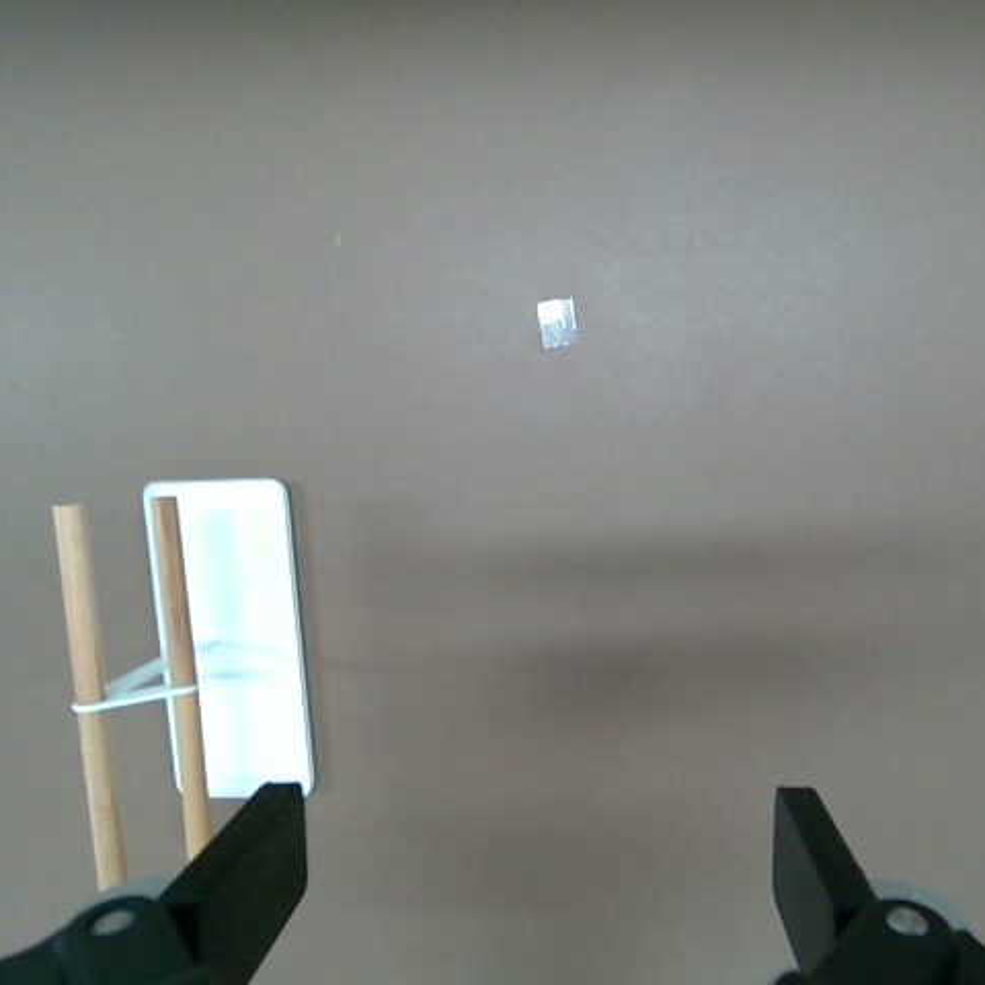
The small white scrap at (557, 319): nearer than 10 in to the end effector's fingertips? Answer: No.
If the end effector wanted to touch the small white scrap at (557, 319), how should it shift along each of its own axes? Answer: 0.6 in to the left, 6.0 in up and 15.5 in forward.
